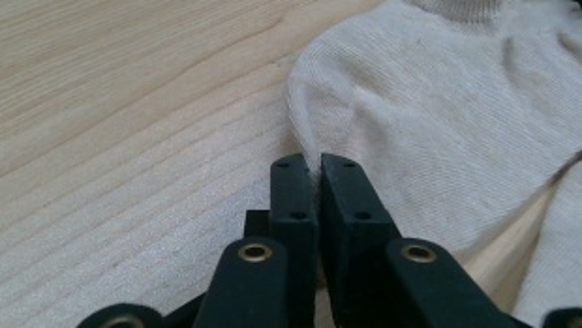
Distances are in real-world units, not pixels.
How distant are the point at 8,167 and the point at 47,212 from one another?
0.069 feet

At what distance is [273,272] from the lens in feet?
0.217

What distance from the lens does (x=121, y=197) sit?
0.115 metres

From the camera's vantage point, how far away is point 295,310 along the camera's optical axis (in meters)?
0.077

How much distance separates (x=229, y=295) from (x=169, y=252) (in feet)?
0.172

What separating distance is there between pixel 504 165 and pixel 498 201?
0.015 m

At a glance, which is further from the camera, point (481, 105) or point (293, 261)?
point (481, 105)

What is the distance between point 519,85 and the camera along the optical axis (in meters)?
0.140

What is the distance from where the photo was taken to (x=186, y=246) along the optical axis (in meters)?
0.109

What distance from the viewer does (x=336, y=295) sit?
0.255ft

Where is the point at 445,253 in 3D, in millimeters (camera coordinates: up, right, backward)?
(-15, 26, -71)

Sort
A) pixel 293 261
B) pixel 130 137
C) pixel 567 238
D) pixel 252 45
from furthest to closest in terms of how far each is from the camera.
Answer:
pixel 252 45
pixel 130 137
pixel 567 238
pixel 293 261

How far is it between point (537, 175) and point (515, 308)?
0.131 ft

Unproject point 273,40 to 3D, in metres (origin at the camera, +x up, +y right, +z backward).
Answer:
(0.047, -0.007, -0.154)

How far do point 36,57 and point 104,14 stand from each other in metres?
0.031

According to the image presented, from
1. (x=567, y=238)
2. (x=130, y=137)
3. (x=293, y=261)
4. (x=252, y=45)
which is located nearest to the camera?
(x=293, y=261)

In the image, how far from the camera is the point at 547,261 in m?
0.096

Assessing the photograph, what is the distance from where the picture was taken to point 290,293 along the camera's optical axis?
77 mm

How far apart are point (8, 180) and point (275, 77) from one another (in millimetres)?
89

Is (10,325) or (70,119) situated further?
(70,119)

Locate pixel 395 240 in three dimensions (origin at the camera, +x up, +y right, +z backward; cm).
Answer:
(-1.4, 1.9, -7.4)

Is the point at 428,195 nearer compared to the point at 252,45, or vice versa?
the point at 428,195

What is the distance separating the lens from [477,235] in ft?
0.325
